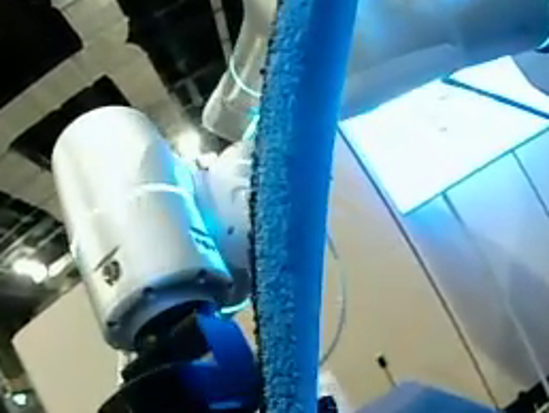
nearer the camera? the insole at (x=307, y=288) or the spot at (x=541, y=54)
The insole at (x=307, y=288) is nearer.
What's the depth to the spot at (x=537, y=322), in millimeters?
The spot at (x=537, y=322) sits about 2023 millimeters away.
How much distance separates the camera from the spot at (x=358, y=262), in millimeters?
The depth is 2121 millimeters.
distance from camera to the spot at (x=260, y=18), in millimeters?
Somewhere near 388 millimeters.
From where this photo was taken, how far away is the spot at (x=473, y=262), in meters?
Close to 2.095 meters.
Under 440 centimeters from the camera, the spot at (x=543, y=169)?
yes
